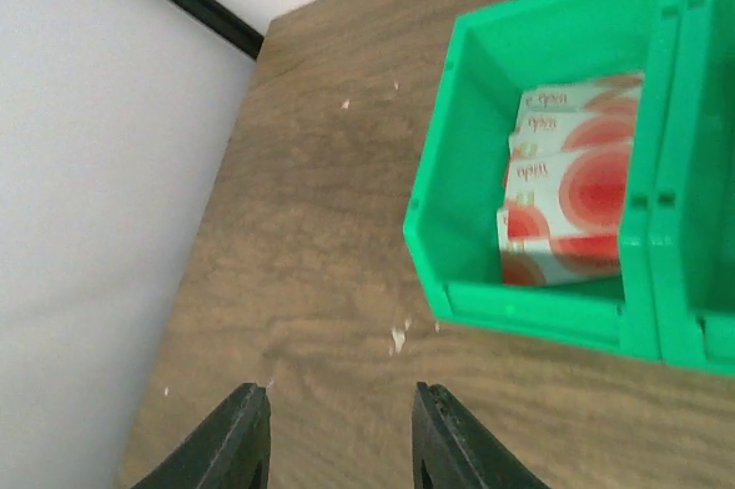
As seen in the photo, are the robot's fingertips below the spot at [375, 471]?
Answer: No
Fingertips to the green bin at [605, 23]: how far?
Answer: Approximately 263 millimetres
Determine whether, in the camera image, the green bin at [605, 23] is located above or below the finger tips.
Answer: Above
